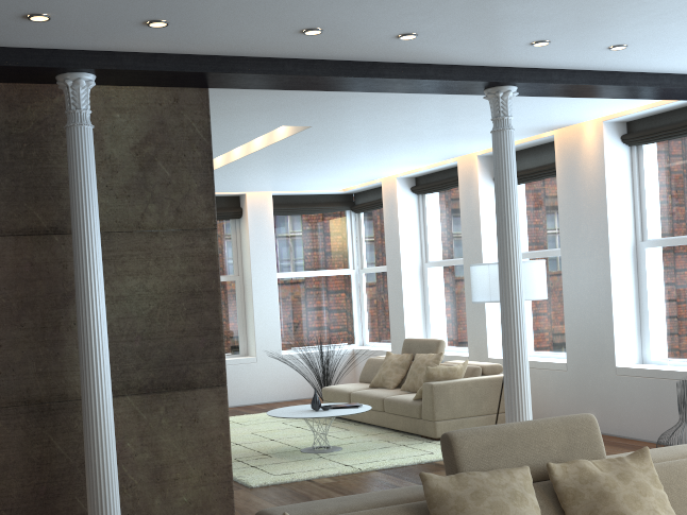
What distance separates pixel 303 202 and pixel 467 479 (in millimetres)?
10428

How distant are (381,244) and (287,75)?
321 inches

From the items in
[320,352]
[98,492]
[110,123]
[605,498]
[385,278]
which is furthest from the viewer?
[385,278]

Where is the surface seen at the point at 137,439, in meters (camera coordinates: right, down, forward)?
(-1.26, 1.12, 5.68)

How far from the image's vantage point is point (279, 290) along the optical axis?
13842 mm

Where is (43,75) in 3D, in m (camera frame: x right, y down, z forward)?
(-1.71, -1.04, 5.33)

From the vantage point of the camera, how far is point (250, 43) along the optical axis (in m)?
5.39

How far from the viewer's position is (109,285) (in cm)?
566

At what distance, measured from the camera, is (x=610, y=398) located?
920 cm

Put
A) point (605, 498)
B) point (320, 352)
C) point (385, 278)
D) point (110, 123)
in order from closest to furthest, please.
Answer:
1. point (605, 498)
2. point (110, 123)
3. point (320, 352)
4. point (385, 278)

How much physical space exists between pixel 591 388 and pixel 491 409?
984 millimetres

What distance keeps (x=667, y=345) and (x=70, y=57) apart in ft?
20.4

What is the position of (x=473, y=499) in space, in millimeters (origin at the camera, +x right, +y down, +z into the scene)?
(511, 952, 3707)

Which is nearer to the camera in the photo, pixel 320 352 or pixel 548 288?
pixel 548 288

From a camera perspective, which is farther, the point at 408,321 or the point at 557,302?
the point at 408,321

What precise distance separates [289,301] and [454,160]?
146 inches

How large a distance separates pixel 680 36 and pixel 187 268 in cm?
336

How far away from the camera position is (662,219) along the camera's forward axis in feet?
29.8

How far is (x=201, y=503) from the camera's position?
583 cm

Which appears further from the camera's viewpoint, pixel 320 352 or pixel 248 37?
pixel 320 352

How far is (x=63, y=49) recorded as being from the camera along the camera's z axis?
5198 millimetres

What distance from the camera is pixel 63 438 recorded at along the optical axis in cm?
547

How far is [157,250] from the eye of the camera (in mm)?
5808
